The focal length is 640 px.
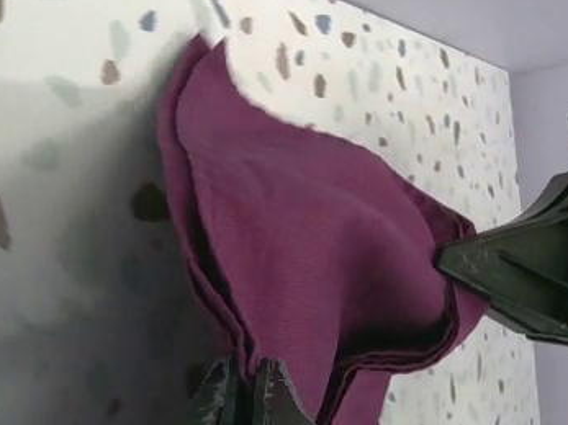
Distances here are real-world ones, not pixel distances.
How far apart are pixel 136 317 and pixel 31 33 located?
110mm

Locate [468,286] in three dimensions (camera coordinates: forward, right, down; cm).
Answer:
(32.6, 9.5, 3.9)

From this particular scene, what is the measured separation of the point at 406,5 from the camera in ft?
1.50

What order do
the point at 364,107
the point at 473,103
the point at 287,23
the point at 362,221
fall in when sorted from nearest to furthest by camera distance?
the point at 362,221, the point at 287,23, the point at 364,107, the point at 473,103

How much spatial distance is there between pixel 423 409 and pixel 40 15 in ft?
1.24

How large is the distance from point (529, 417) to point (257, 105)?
1.904 feet

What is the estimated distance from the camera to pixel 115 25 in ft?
0.84

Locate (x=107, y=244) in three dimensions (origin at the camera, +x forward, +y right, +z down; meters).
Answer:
(0.240, -0.067, 0.012)

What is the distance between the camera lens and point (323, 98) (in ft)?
1.27

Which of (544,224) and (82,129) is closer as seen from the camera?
(82,129)

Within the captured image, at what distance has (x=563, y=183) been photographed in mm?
362

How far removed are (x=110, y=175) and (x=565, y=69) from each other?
0.68 m

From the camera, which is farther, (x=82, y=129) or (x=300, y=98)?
(x=300, y=98)

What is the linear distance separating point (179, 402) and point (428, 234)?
0.15m

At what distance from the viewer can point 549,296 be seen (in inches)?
13.04

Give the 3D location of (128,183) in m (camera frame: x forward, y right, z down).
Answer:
(0.253, -0.061, -0.011)

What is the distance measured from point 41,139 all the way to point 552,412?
0.75 m

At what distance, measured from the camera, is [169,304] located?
26.4 centimetres

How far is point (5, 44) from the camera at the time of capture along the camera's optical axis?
8.49 inches

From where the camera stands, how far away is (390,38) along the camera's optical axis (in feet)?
1.58

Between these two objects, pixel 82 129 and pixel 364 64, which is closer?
pixel 82 129

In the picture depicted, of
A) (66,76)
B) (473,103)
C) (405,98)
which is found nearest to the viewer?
(66,76)

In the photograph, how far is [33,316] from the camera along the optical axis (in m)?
0.21
